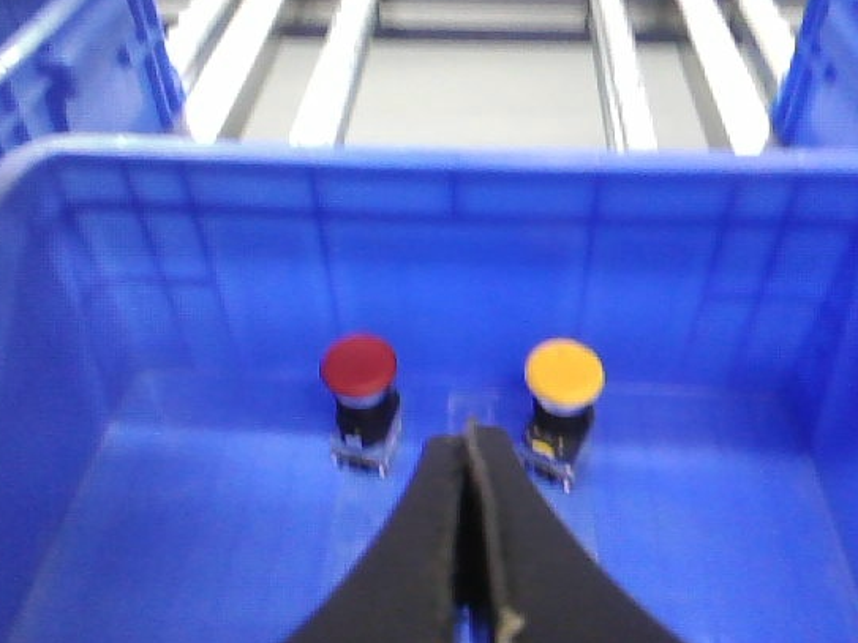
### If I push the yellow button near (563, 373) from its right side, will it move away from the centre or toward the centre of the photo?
Toward the centre

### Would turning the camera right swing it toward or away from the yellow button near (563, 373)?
Toward

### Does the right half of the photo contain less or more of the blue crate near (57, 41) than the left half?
Less

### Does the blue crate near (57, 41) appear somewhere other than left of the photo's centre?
No

